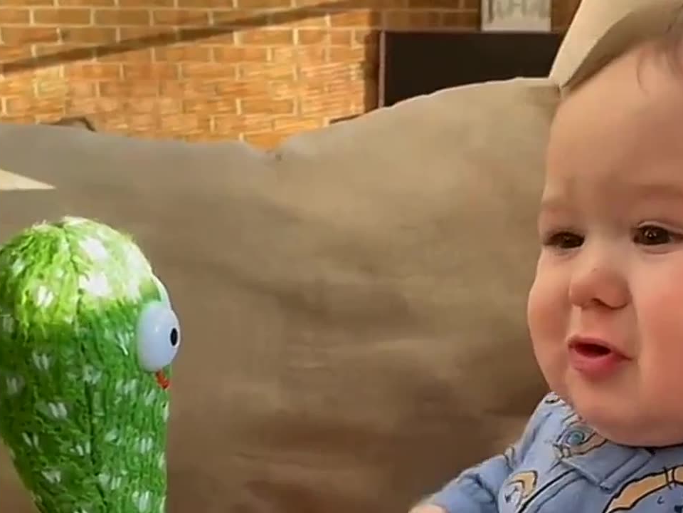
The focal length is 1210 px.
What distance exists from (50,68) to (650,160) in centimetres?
39

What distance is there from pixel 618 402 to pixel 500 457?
0.13 meters

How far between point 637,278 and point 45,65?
0.36m

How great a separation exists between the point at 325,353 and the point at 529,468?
18 centimetres

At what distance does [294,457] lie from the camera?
734mm

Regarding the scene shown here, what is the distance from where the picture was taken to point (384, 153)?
771mm

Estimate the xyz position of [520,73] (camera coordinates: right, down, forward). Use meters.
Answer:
(0.12, -0.12, 0.79)

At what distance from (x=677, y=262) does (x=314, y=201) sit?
0.30 m

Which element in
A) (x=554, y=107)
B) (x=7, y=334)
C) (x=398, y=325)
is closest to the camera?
(x=7, y=334)

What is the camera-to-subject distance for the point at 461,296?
2.44 ft

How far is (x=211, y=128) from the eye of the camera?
814 millimetres

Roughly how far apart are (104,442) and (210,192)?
32 centimetres

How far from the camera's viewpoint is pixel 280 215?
76 cm

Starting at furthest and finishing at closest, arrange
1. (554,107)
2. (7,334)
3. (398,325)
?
(398,325) → (554,107) → (7,334)

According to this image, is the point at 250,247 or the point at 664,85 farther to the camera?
the point at 250,247

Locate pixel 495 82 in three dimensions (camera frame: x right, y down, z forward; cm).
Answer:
(10, -11, 79)

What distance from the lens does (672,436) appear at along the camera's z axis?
0.52 meters

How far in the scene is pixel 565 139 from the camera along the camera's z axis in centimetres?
56

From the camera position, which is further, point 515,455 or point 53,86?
point 53,86

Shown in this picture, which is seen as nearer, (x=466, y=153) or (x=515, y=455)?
(x=515, y=455)

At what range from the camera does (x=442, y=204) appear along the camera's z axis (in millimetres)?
754

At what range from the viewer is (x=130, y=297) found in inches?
18.3

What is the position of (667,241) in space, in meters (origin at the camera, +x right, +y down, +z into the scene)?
(0.14, -0.01, 0.51)
